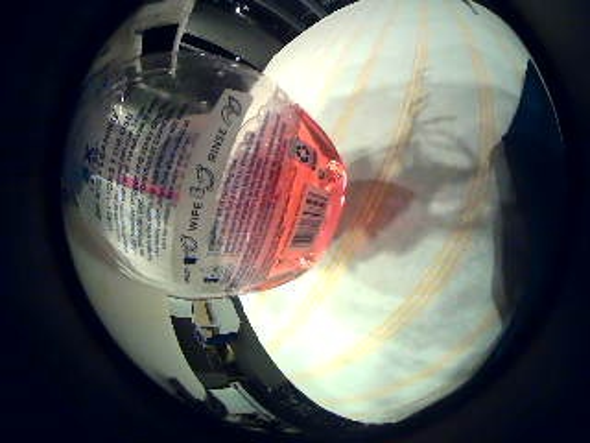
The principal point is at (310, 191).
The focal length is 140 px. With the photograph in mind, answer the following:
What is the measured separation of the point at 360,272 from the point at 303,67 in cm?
43.2

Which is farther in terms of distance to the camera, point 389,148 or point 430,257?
point 389,148

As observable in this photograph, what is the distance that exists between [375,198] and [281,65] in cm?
68.0

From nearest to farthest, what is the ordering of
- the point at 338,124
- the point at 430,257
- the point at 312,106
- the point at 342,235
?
1. the point at 430,257
2. the point at 342,235
3. the point at 338,124
4. the point at 312,106

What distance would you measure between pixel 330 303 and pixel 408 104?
0.18 metres

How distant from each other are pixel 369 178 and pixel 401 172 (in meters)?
0.03

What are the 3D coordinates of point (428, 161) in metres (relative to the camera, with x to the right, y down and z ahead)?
(0.077, -0.015, 0.079)

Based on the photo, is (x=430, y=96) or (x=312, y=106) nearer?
(x=430, y=96)

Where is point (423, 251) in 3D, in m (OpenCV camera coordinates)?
(0.066, 0.042, 0.067)

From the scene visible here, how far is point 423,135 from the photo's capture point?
0.08 m

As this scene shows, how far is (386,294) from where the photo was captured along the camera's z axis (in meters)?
0.07

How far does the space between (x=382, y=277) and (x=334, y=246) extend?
4.6 cm

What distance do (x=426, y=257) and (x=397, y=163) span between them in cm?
6.8

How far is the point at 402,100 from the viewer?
0.10 m

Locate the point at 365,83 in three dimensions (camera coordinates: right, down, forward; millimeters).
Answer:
(58, -116, 136)

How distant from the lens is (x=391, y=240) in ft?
0.27

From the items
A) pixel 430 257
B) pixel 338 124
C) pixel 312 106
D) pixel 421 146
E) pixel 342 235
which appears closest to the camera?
pixel 430 257

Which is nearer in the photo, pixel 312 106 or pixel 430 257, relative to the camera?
pixel 430 257

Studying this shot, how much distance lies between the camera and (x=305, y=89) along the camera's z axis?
0.24m

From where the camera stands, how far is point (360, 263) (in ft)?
0.30

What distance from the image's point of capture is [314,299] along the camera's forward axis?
0.11 m

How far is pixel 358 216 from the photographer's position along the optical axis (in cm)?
10.5

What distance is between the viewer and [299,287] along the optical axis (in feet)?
0.41
